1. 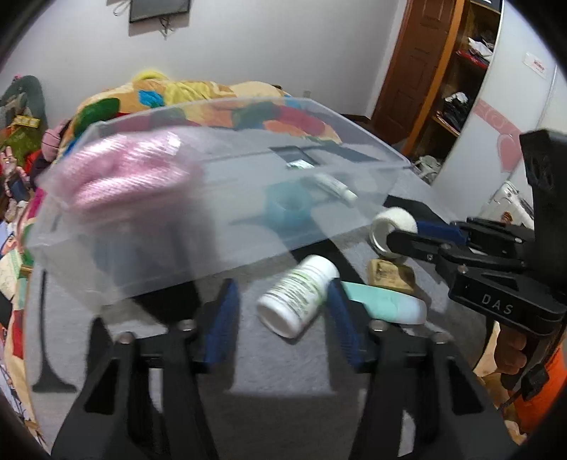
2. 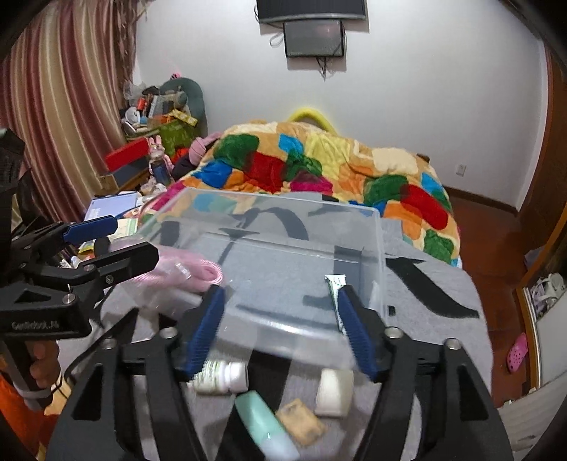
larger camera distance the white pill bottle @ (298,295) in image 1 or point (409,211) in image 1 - Point (409,211) in image 1.
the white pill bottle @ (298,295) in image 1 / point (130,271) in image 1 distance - 9 cm.
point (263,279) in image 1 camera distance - 15 cm.
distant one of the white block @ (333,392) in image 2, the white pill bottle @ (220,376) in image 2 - The white pill bottle.
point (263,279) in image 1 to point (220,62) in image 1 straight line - 168 cm.
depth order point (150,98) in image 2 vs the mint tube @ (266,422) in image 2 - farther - Point (150,98) in image 2.
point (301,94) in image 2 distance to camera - 136 cm.
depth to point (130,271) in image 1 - 10 cm.
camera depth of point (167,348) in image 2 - 6 cm.
